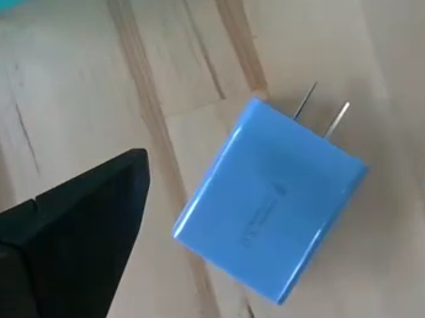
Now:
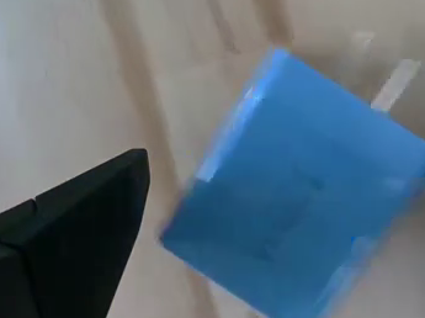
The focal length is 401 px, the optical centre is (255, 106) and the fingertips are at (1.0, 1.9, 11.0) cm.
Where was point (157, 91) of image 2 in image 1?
[167, 129]
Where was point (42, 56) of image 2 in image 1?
[83, 103]
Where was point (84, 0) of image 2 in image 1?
[114, 62]
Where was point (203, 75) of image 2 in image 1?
[202, 116]
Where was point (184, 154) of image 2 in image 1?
[189, 176]
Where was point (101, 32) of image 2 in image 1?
[127, 86]
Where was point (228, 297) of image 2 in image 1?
[219, 272]
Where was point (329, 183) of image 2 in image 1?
[290, 191]
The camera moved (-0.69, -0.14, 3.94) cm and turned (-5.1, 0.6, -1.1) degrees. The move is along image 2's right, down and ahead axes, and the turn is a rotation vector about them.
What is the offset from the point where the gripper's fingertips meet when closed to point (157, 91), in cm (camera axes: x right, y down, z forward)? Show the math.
Same point in image 1: (167, 129)
Lens distortion: small
With the camera's turn undone = (167, 129) rotated by (5.1, -0.6, 1.1) degrees = (163, 92)
Shift in x = 163 − 157 = 6 px, too small to triangulate
Depth by eye ≈ 11.5 cm
Right of the camera = (x − centre x) × depth / focal length = (157 − 255) × 11.5 / 401 = -2.8 cm
Down from the camera = (y − centre y) × depth / focal length = (91 − 106) × 11.5 / 401 = -0.4 cm
Offset = (right, down, depth) − fingertips = (-2.8, -0.4, 11.5) − (1.0, 1.9, 11.0) = (-3.8, -2.3, 0.5) cm
If I closed now, would that point be between the fingertips? no
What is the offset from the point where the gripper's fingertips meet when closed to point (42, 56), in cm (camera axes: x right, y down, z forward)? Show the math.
Same point in image 1: (83, 103)
Lens distortion: small
With the camera's turn undone = (83, 103) rotated by (5.1, -0.6, 1.1) degrees = (78, 64)
Shift in x = 78 − 42 = 36 px
Pixels from centre = 78 − 255 = -177 px
Depth = (focal length × move right − pixels from centre × move ahead) / shift = (401 × (-0.69) − (-177) × 3.94) / 36 = (-276.69 − (-697.38)) / 36 = 420.69 / 36 = 11.7 cm
Right of the camera = (x − centre x) × depth / focal length = (42 − 255) × 11.7 / 401 = -6.2 cm
Down from the camera = (y − centre y) × depth / focal length = (56 − 106) × 11.7 / 401 = -1.5 cm
Offset = (right, down, depth) − fingertips = (-6.2, -1.5, 11.7) − (1.0, 1.9, 11.0) = (-7.2, -3.4, 0.7) cm
If I closed now, would that point be between the fingertips? no
